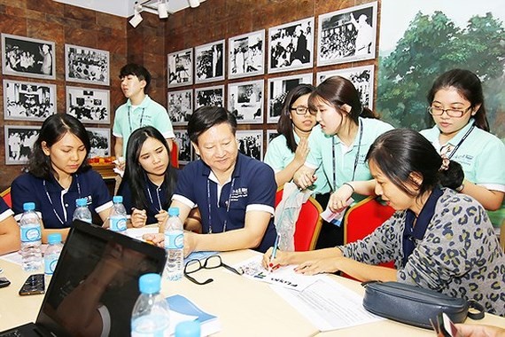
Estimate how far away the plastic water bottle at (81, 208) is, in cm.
184.1
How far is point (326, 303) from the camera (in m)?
1.16
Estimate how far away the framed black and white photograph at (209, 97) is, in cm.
427.7
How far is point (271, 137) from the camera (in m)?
3.70
